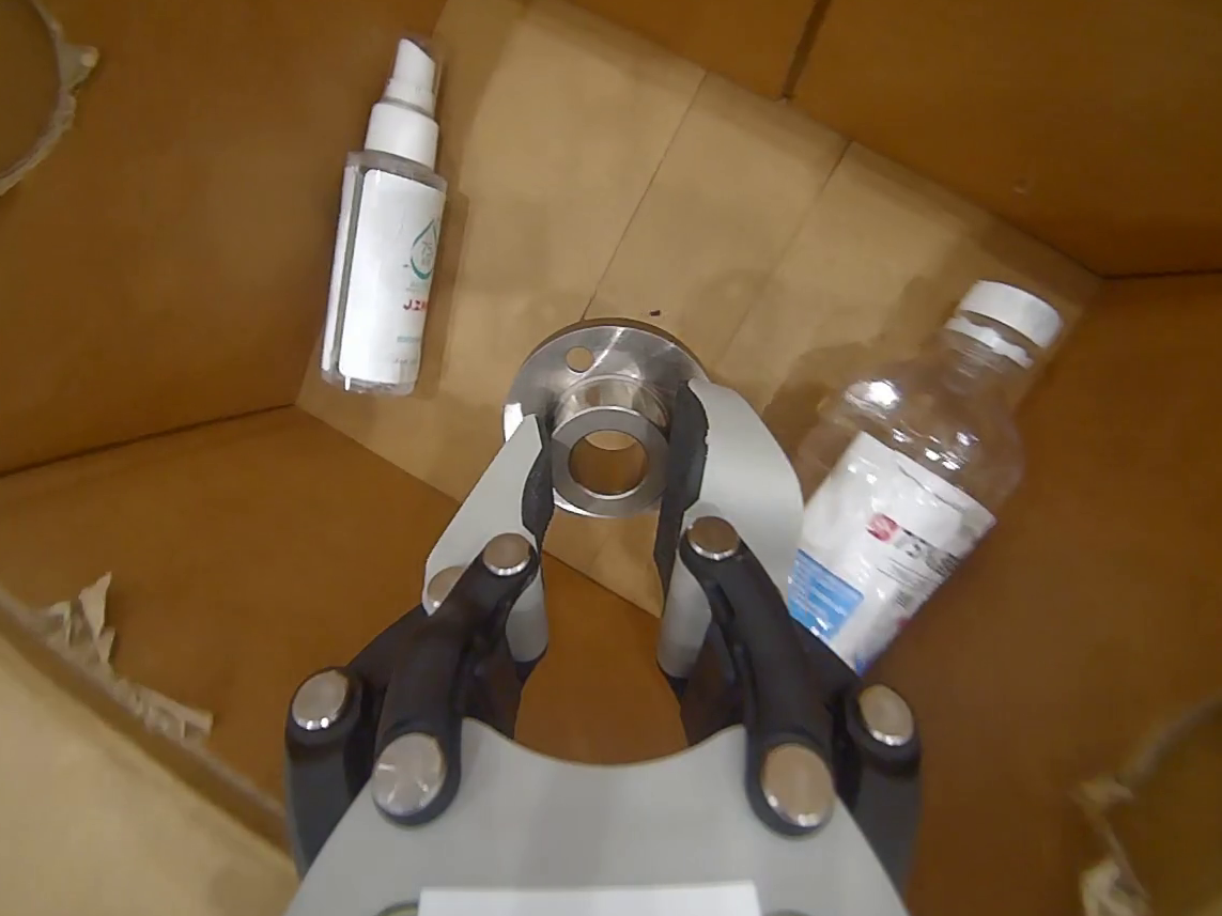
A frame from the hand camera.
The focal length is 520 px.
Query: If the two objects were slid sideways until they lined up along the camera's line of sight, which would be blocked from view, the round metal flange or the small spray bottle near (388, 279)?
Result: the small spray bottle
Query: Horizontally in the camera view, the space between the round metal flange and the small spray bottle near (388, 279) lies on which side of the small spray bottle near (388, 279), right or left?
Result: right
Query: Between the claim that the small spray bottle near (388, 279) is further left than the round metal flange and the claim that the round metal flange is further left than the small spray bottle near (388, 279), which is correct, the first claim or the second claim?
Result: the first claim
